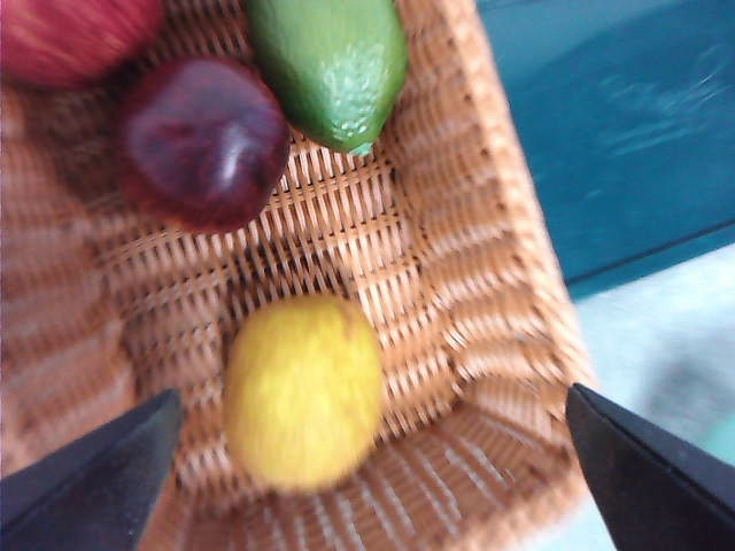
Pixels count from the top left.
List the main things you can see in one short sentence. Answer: There is a woven basket holding a green fruit, a dark purple fruit, a red fruit and a yellow fruit, with dark gripper fingers at the edges.
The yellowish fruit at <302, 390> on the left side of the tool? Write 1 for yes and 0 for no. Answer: 1
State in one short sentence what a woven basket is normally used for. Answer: A woven basket is normally used for holding or carrying things.
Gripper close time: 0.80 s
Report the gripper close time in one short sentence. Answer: The gripper close time is 0.80 s.
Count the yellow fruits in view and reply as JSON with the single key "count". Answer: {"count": 1}
